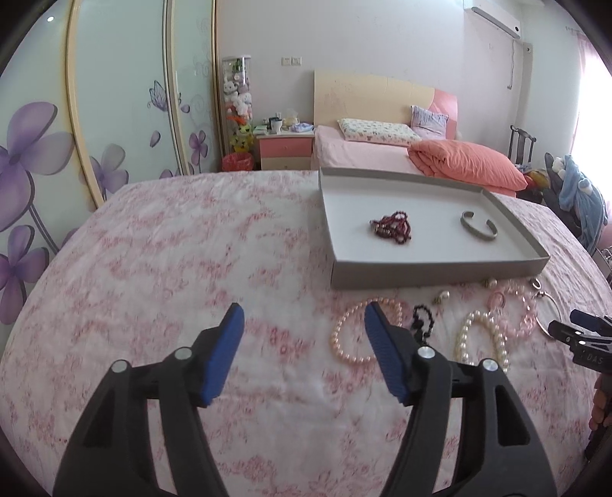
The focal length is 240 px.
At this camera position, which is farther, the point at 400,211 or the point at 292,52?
the point at 292,52

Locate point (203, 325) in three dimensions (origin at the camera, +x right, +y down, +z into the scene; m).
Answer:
(-0.083, 0.062, 0.172)

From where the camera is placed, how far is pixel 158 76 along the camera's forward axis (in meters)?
0.84

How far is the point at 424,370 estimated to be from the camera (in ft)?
0.21

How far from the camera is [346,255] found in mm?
239

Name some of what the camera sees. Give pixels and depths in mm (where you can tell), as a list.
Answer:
- grey open metal cuff (477, 226): 294 mm
- dark red bead bracelet (391, 227)

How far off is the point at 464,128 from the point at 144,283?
2931mm

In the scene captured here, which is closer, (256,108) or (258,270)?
(258,270)

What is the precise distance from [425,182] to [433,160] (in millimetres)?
1030

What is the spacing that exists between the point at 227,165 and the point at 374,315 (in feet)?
6.34

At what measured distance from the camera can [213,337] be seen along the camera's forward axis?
0.272 feet

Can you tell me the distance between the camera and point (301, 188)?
35.9cm

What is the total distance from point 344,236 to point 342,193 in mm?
106

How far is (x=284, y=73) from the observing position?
1651 mm

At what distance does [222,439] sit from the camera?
0.348 ft

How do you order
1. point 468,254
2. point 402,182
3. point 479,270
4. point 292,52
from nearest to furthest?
point 479,270 → point 468,254 → point 402,182 → point 292,52

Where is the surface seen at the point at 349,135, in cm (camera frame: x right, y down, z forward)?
(33.4, -85.1, 158.9)

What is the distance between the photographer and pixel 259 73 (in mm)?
1635
